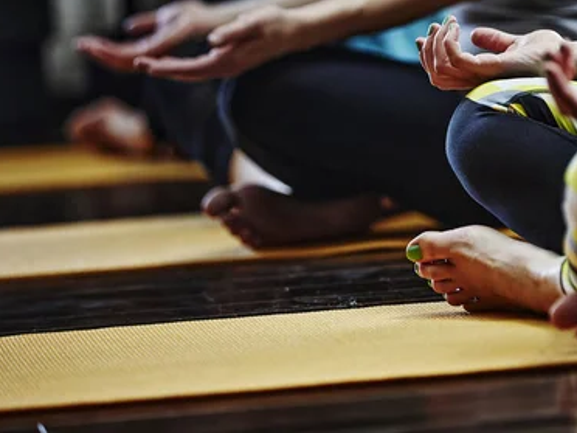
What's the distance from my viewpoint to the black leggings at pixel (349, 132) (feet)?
~8.4 feet
